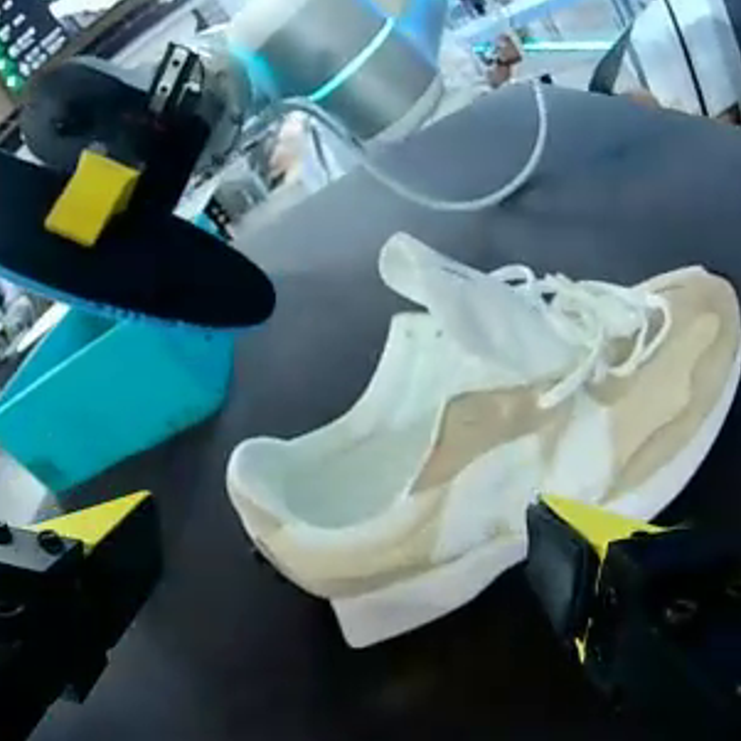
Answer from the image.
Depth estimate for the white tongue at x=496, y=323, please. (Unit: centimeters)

Its depth is about 19.0 cm.

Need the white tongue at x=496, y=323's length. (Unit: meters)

Looks like 0.094 m.

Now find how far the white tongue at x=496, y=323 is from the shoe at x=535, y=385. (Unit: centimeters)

My estimate is 3.2 cm.

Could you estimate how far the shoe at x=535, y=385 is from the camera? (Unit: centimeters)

That's 19.5 cm.

